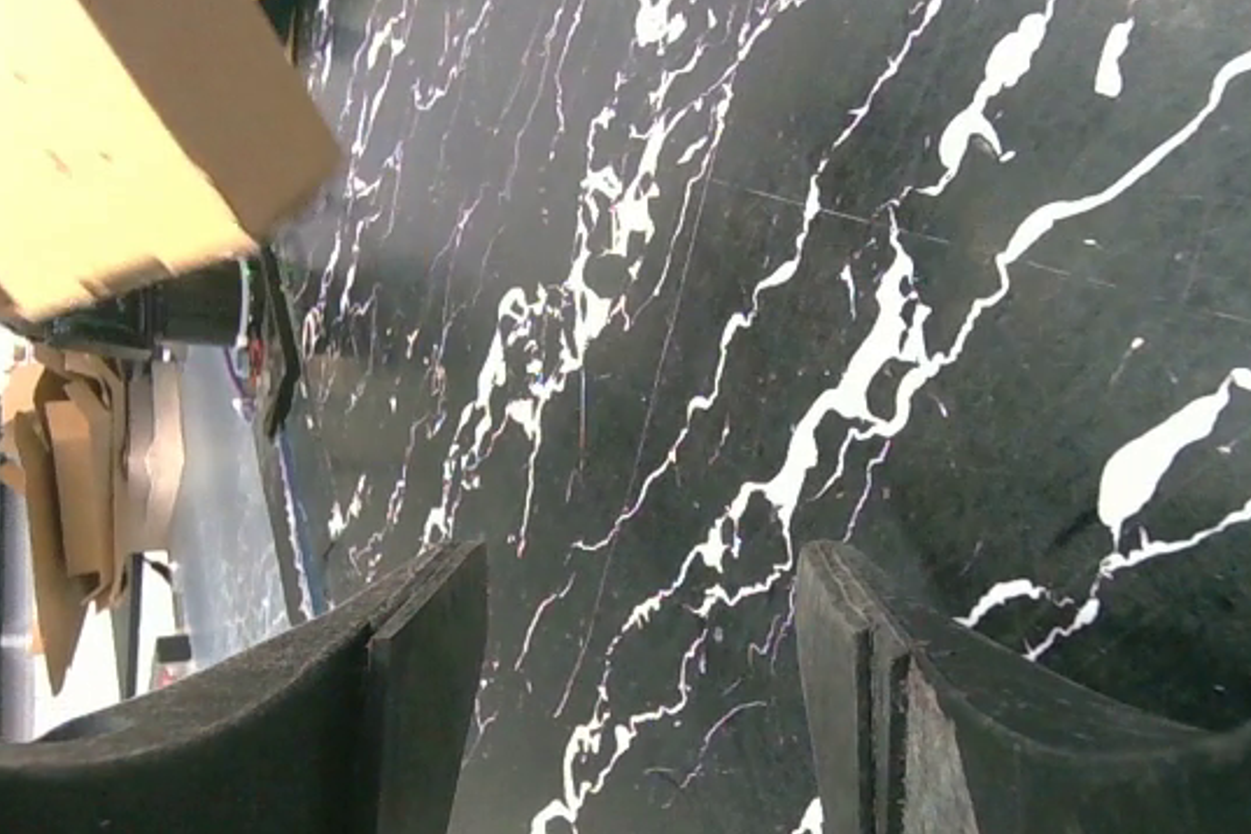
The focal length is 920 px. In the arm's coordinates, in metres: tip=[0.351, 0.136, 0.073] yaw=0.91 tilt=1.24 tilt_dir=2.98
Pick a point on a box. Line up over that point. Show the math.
Box: at (138, 133)
Going straight down, the gripper lands at: (875, 556)
Offset right in the image ~ -0.119 m
Offset up in the image ~ 0.099 m
Image right, in the arm's axes = (cos(yaw), sin(yaw)) = (cos(0.91), sin(0.91)) = (0.614, 0.790)
Image up, in the arm's axes = (-sin(yaw), cos(yaw)) = (-0.790, 0.614)
Move = offset right * image right + offset up * image up = -0.119 * (0.614, 0.790) + 0.099 * (-0.790, 0.614) = (-0.151, -0.033) m
Goal = tip + move = (0.351, 0.136) + (-0.151, -0.033) = (0.200, 0.103) m
Distance to move = sqrt((-0.151)**2 + (-0.033)**2) = 0.155 m
Lined up before moving (within 0.02 m)? 0.155 >= 0.02, so no
